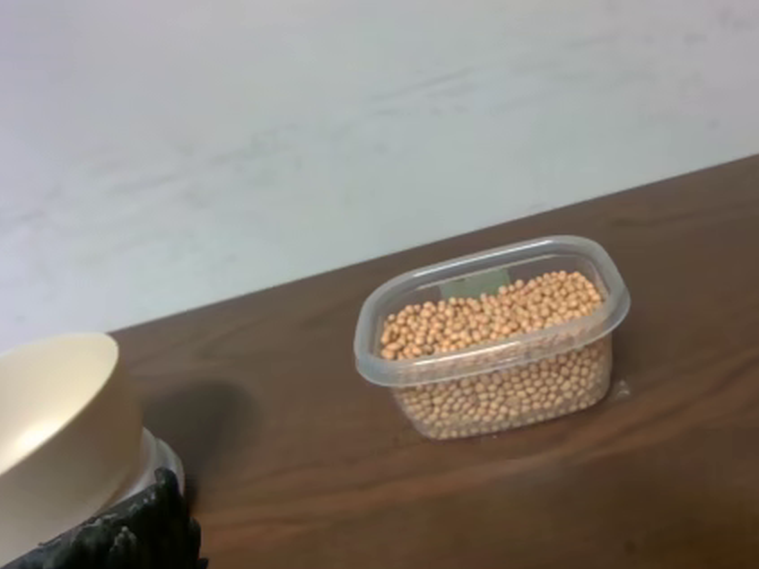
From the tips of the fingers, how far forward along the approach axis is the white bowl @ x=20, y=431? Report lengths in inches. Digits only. 10
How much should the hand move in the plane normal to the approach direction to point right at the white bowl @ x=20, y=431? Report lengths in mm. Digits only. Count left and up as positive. [301, -156]
